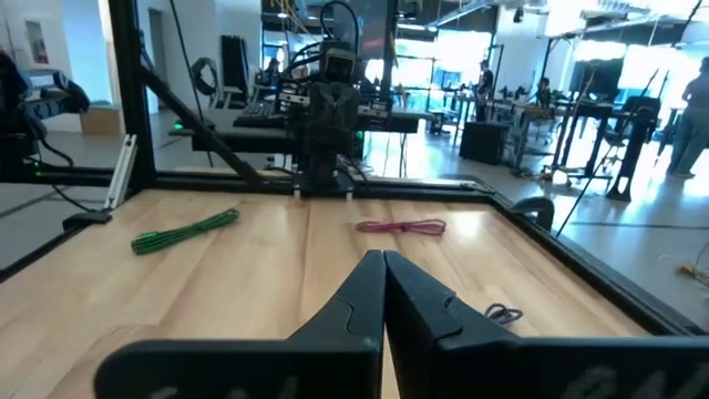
Camera-to-point (404, 233) range? Tell me briefly.

Looks like 0.63 metres.

Which of point (499, 113) or point (628, 122) is the shorter distance from the camera? Tell me briefly.

Point (628, 122), by the look of it.

How far off is point (268, 272) from whoever took this picture? Tell me briefly.

About 0.47 metres from the camera.

How far off is point (492, 236) from whoever took this picture? Tell me briefly.

0.64 metres or so.

Does point (75, 48) lie beyond 2 metres of the camera? Reply YES or NO.

YES

Give me the range from the camera to point (462, 27). Tell me briefly.

Close to 4.95 metres.

Give an estimate of the distance between point (268, 272) and point (492, 236). Answer in a sentence.

It comes to 0.40 metres.

Let me check the distance from point (462, 27) to point (404, 233). Tell me briefly.

~5.18 metres

